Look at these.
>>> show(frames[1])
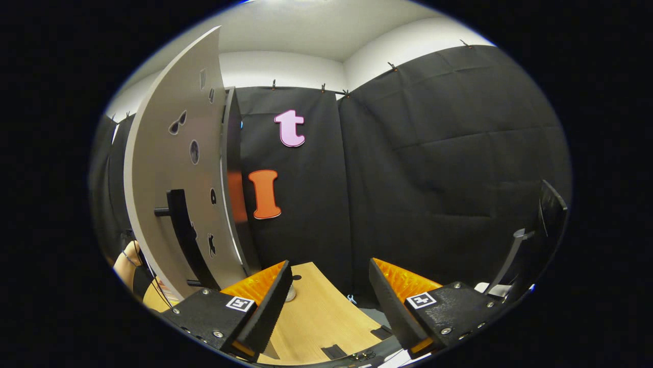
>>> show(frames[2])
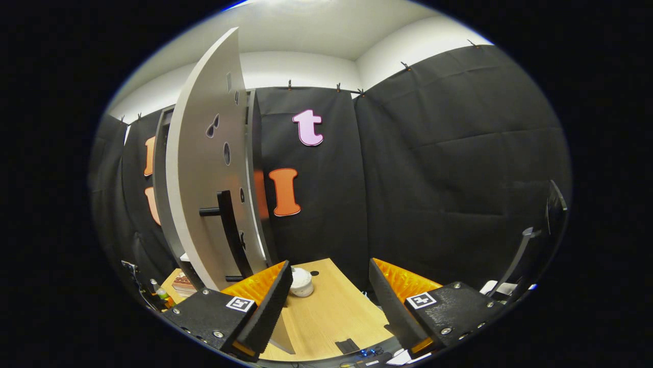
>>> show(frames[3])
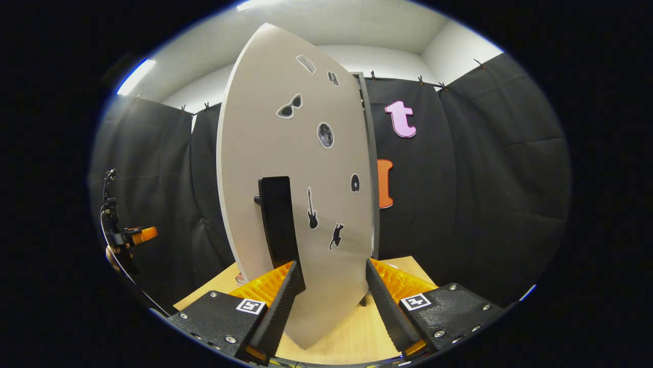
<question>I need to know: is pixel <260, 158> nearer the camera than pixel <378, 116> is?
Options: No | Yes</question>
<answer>Yes</answer>
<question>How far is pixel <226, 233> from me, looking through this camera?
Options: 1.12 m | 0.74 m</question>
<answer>0.74 m</answer>
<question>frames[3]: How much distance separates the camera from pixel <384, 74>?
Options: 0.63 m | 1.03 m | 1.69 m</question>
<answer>1.03 m</answer>
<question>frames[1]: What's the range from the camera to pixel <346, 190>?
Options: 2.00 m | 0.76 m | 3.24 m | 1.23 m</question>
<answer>1.23 m</answer>
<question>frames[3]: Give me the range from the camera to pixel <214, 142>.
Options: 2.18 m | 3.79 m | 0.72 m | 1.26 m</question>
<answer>0.72 m</answer>
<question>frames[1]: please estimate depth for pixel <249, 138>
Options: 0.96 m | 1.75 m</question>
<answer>0.96 m</answer>
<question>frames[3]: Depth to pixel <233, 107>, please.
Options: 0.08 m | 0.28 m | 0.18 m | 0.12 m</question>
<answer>0.12 m</answer>
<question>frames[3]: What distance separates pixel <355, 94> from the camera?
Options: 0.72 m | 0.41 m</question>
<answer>0.41 m</answer>
